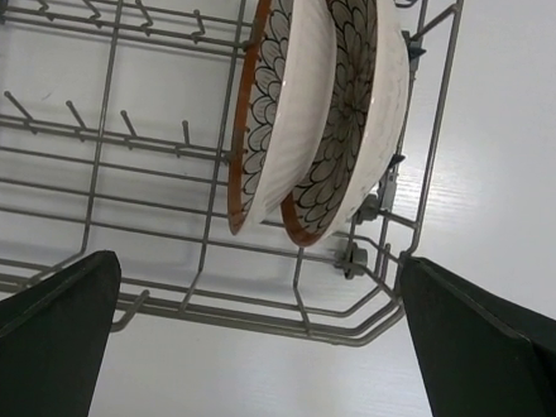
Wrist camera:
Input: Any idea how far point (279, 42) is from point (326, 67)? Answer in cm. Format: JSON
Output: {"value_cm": 13.7}
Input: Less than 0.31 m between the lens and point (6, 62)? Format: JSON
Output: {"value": false}
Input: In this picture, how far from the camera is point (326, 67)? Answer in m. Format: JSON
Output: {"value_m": 0.287}
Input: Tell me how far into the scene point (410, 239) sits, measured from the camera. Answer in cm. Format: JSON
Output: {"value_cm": 49.4}
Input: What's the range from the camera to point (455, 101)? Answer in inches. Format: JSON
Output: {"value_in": 19.1}
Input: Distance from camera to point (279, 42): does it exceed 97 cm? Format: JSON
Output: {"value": false}
